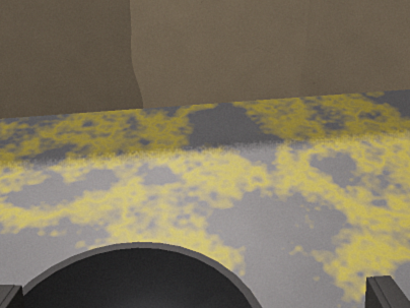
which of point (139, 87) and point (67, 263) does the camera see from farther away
point (139, 87)
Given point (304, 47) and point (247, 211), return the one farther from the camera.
point (304, 47)
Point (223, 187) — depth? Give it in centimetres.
26.0 cm
